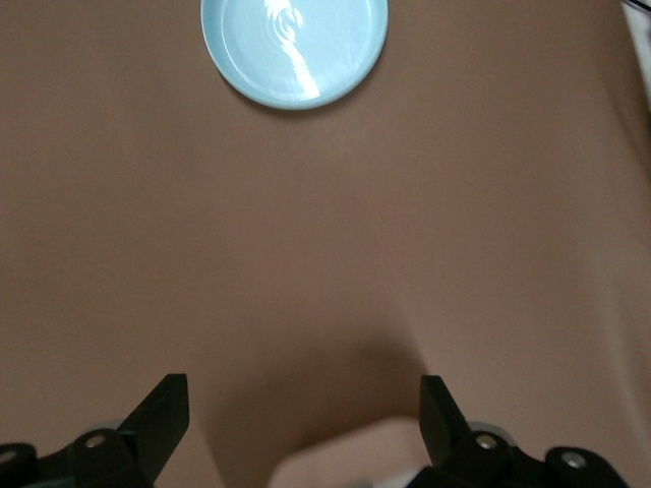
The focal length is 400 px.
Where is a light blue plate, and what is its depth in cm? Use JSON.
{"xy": [295, 55], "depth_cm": 40.4}
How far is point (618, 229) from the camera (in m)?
0.41
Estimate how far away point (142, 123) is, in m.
0.41
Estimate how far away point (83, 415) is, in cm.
43.3
